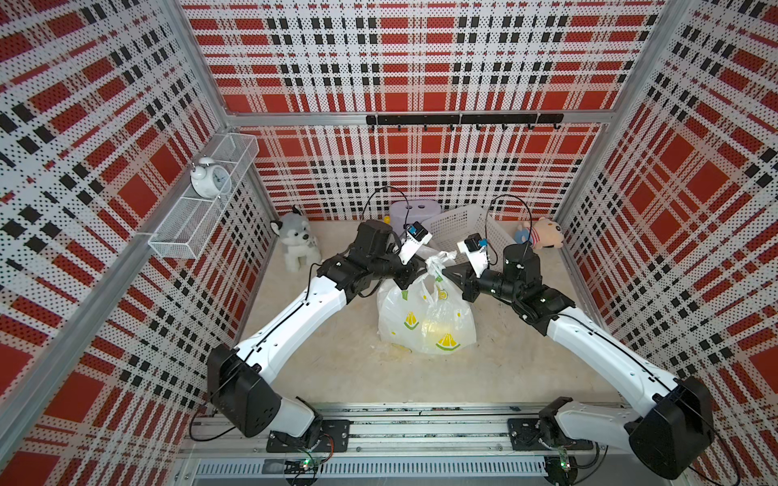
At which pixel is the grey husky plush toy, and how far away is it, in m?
(301, 246), 1.014 m
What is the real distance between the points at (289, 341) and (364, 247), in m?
0.21
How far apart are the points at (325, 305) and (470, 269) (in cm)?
33.9
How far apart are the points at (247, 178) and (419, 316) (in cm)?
77.9
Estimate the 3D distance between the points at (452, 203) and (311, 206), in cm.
58.6
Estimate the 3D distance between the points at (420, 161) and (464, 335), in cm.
61.8
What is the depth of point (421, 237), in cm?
64.3
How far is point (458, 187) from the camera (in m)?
1.18
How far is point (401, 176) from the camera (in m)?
1.12
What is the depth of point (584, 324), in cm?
51.3
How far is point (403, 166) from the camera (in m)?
1.08
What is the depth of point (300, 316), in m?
0.47
